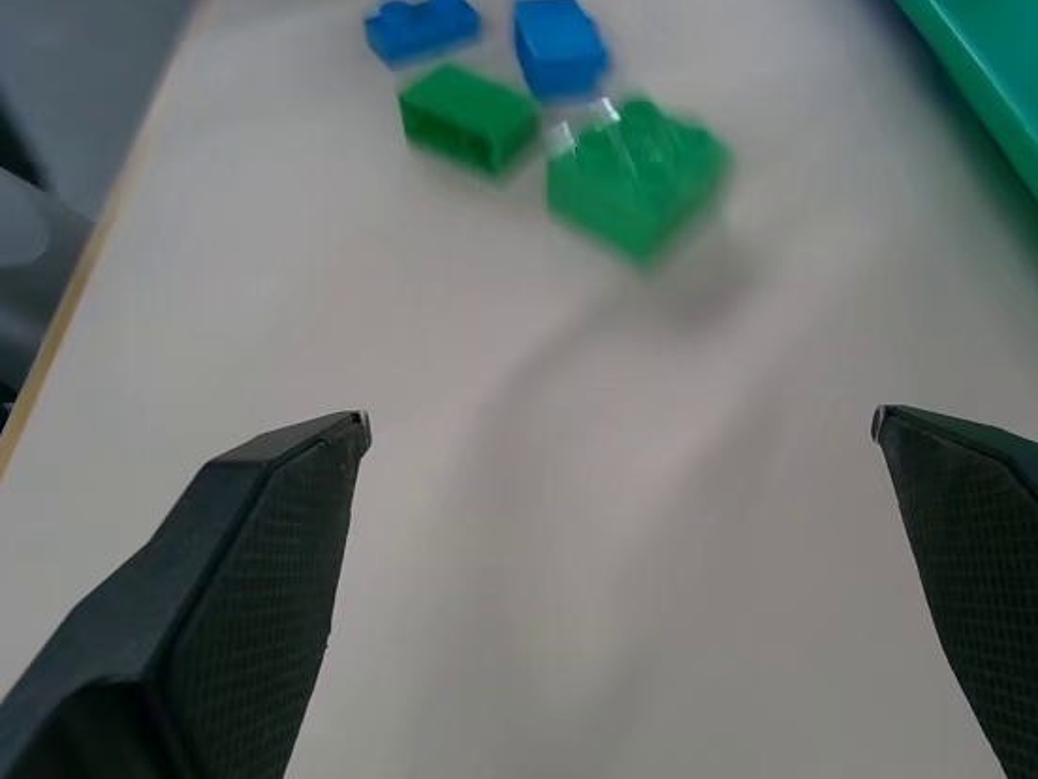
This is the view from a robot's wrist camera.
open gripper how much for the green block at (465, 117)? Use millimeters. 23mm.
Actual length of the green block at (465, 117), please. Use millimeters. 34mm.
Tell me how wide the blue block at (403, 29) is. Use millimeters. 16mm.
